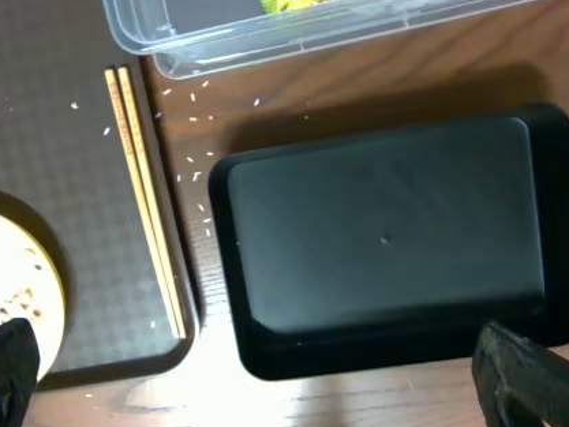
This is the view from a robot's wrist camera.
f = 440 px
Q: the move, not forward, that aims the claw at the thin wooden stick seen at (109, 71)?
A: 11.9 centimetres left, 1.3 centimetres up.
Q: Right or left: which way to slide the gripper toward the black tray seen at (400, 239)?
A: Right.
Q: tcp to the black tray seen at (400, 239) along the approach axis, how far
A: 25.1 centimetres.
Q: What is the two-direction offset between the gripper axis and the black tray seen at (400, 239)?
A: 12.4 centimetres right, 11.5 centimetres down.
